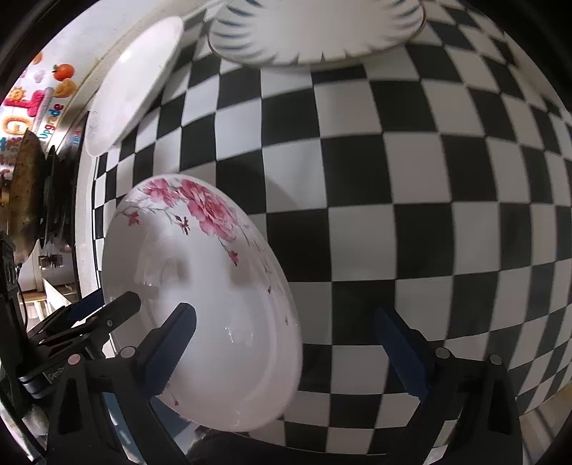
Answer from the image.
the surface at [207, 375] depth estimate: 15.3 cm
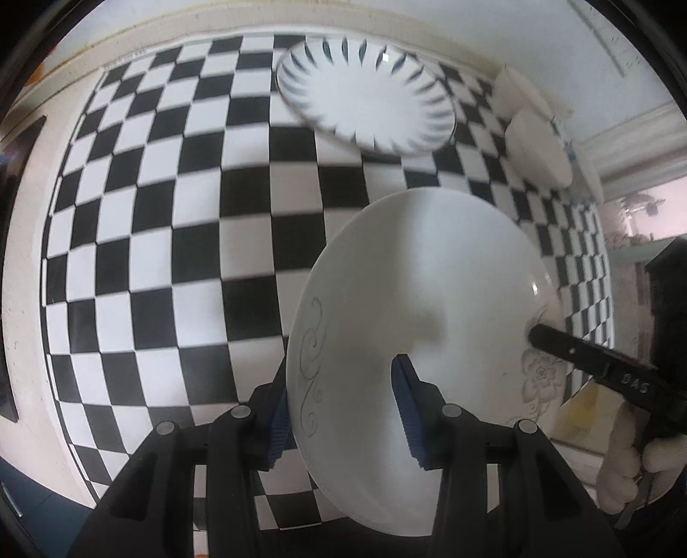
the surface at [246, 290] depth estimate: 20.1 cm
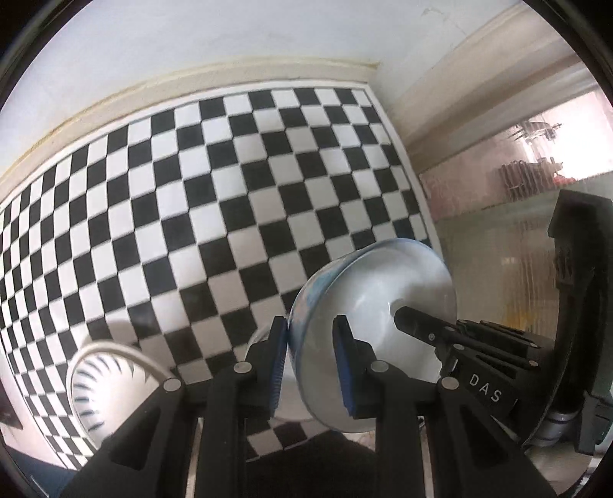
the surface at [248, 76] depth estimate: 28.0 cm
